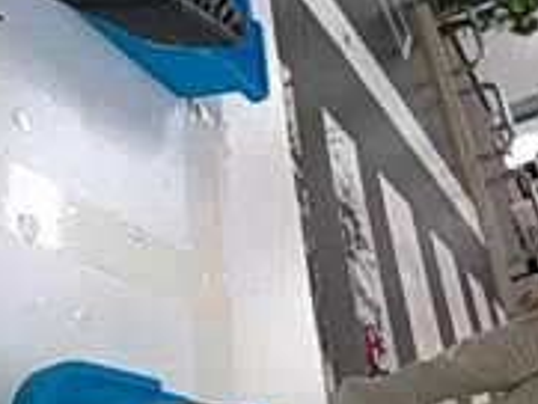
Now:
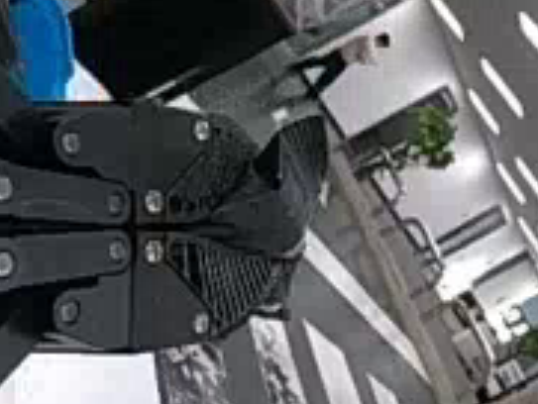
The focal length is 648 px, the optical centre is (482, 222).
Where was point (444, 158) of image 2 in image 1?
[529, 25]
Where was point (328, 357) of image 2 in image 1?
[397, 210]
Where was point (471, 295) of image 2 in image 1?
[535, 166]
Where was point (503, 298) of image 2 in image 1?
out of view
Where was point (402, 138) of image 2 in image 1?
out of view
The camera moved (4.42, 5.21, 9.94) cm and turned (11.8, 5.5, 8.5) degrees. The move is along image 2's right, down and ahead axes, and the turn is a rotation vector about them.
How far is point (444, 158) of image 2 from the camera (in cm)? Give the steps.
In image 1: (529, 25)
Lens distortion: small
Corrected for the turn = (529, 25) rotated by (-11.8, -5.5, -8.5) degrees = (447, 164)
Parallax in y = 164 - 158 = 6 px, too small to triangulate
Depth by eye ≈ 721.4 cm
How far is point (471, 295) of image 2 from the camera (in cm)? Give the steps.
In image 1: (535, 166)
Lens distortion: small
Corrected for the turn = (535, 166) rotated by (-11.8, -5.5, -8.5) degrees = (474, 297)
Parallax in x = 474 - 471 = 3 px, too small to triangulate
Depth by eye ≈ 729.4 cm
